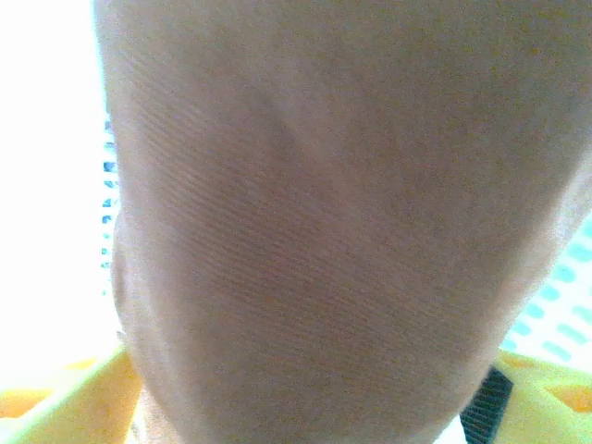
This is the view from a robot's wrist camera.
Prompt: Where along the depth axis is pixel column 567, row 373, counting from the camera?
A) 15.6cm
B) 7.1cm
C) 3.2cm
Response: B)

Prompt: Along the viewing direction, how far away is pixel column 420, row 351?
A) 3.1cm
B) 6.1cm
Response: B)

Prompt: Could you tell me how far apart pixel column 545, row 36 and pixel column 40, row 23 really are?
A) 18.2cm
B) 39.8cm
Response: A)

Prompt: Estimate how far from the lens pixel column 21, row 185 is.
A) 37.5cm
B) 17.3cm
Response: B)

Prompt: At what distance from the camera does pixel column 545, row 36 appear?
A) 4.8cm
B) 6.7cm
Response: A)

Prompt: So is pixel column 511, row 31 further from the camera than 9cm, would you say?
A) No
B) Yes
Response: A)

